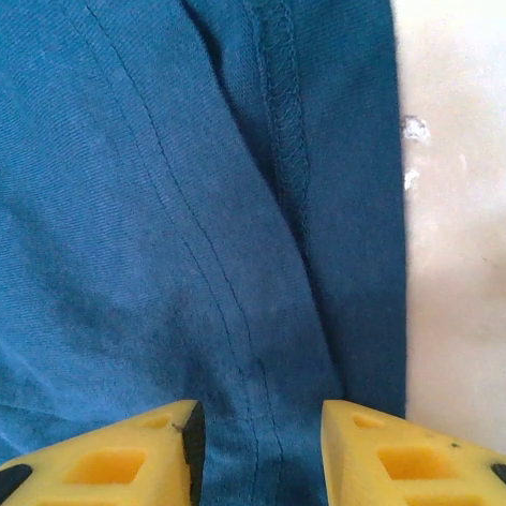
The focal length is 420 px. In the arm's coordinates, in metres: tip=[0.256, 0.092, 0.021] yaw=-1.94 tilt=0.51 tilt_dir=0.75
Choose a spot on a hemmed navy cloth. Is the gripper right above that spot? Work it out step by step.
Hemmed navy cloth: pixel (131, 214)
Going straight down, the gripper lands at: (276, 404)
Error right in the image ≈ -0.038 m
Error up in the image ≈ 0.043 m
Image right, in the arm's axes = (cos(yaw), sin(yaw)) = (cos(-1.94), sin(-1.94)) = (-0.361, -0.933)
Image up, in the arm's axes = (-sin(yaw), cos(yaw)) = (0.933, -0.361)
Move = error right * image right + error up * image up = -0.038 * (-0.361, -0.933) + 0.043 * (0.933, -0.361) = (0.054, 0.020) m
New position = tip + move = (0.256, 0.092) + (0.054, 0.020) = (0.310, 0.112) m
Length of the move = sqrt(0.054^2 + 0.020^2) = 0.058 m
Lined up (within 0.02 m)? 0.058 >= 0.02, so no
